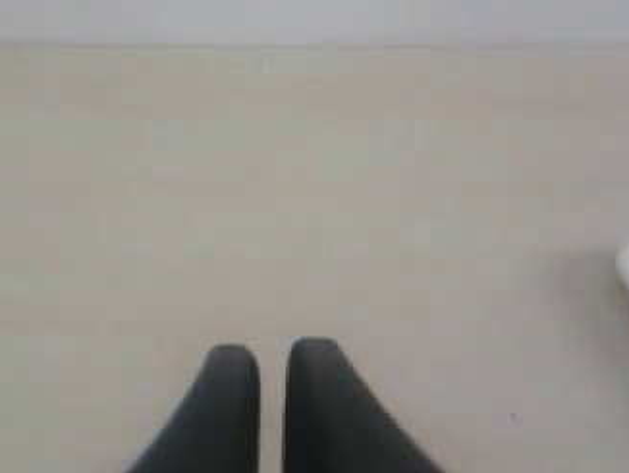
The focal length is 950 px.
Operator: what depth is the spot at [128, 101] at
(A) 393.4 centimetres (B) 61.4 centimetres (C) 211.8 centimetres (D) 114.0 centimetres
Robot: (B)
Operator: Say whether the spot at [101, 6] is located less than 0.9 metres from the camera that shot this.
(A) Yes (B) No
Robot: (A)
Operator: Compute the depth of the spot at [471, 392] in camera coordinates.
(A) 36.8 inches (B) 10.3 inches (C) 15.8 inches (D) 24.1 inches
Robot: (C)
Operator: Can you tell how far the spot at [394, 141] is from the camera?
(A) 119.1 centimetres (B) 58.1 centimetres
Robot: (B)
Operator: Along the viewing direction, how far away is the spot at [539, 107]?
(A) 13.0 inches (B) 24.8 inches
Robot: (B)
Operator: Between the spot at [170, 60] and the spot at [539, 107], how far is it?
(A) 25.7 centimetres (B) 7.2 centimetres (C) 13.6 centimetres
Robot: (A)
